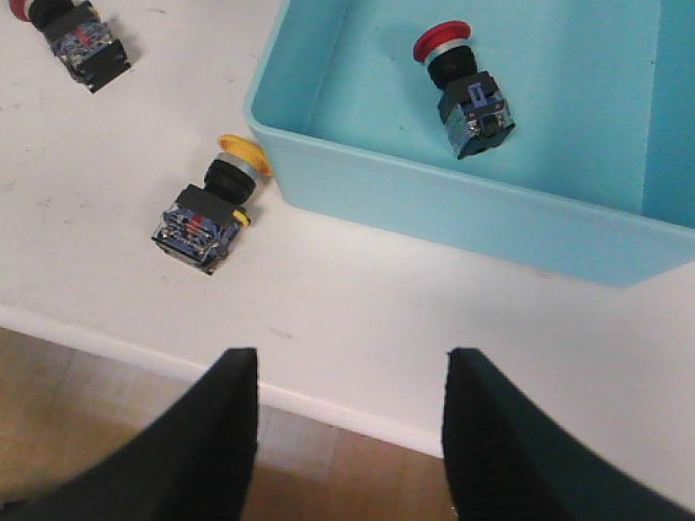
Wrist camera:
camera proximity point (143, 398) vs point (688, 81) = Point (688, 81).
point (389, 369) distance from lens = 13.9 in.
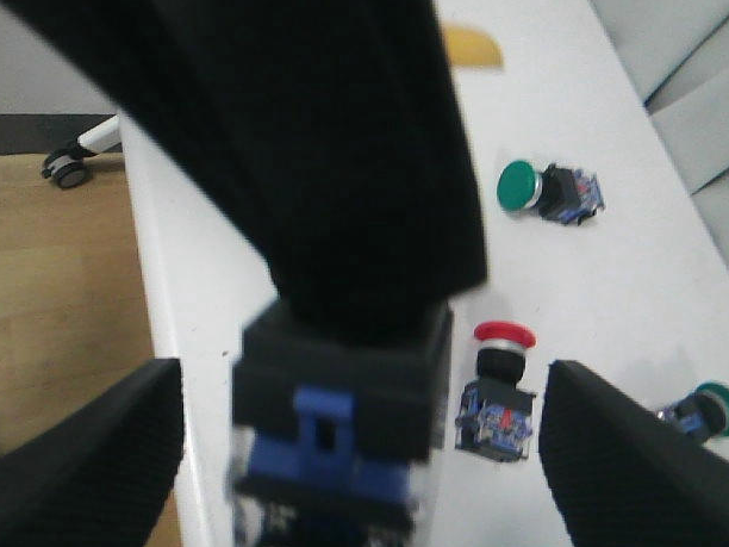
camera proximity point (97, 11) vs point (312, 507) = Point (97, 11).
point (628, 383) distance from lens = 17.5 in.
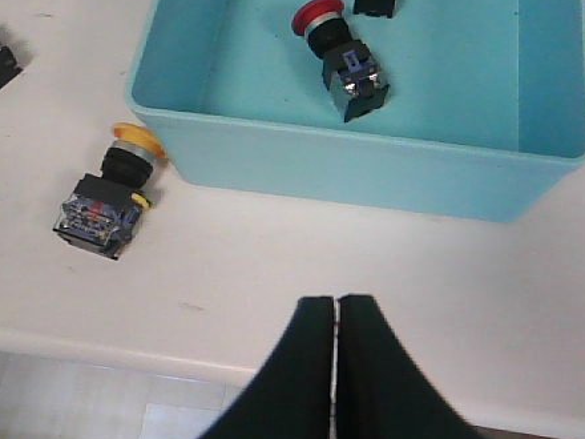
point (0, 180) distance from lens = 17.4 in.
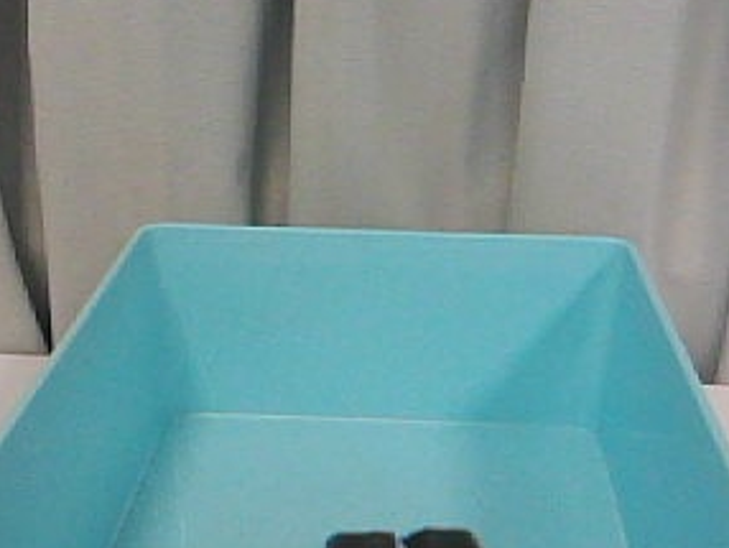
point (31, 110) distance from lens = 26.2 in.
